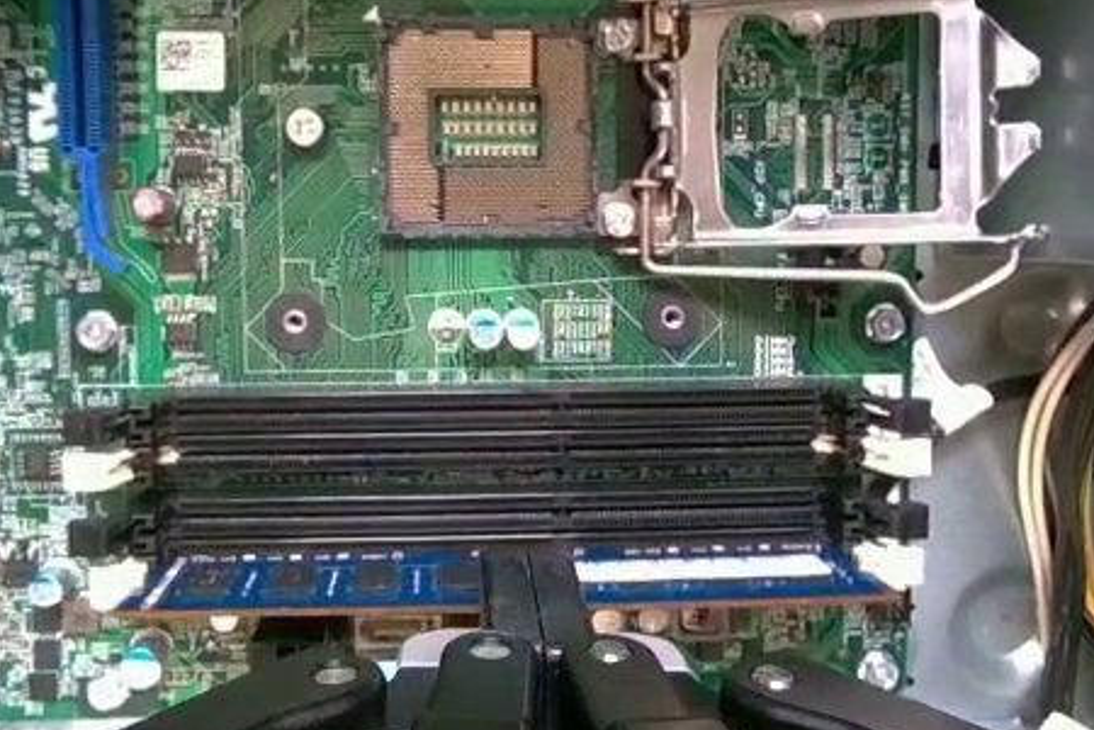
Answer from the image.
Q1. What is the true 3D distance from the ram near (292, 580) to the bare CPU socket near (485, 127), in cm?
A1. 9.4 cm

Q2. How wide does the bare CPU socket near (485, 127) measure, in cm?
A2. 3.9 cm

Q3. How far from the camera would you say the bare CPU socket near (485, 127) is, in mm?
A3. 189 mm

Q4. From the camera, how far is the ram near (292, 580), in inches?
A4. 7.1 in

